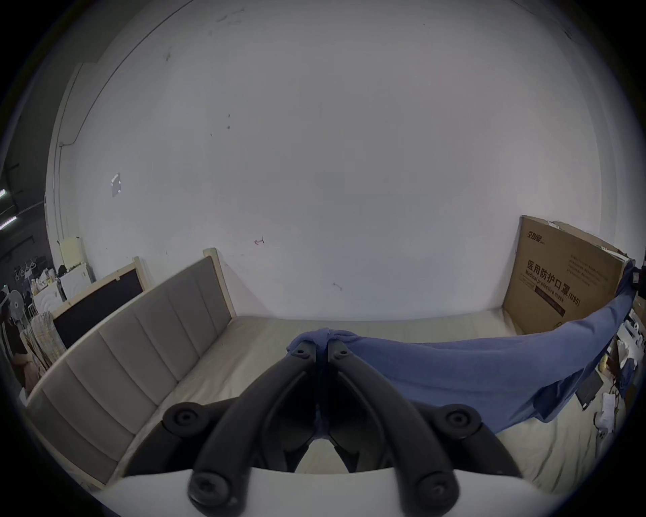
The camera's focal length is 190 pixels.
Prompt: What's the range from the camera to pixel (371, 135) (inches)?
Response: 23 inches

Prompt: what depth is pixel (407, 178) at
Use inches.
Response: 25 inches

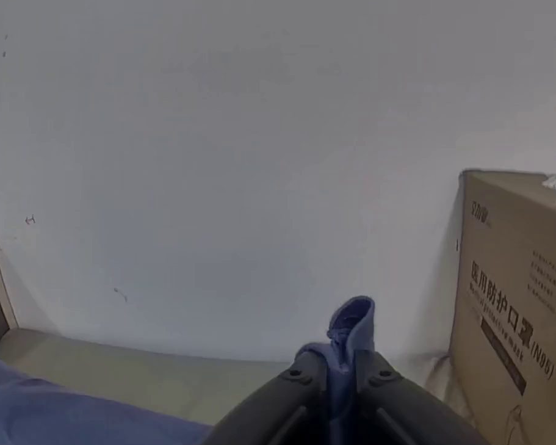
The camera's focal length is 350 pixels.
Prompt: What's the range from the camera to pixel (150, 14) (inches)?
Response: 29 inches

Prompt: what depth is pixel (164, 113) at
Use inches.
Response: 31 inches

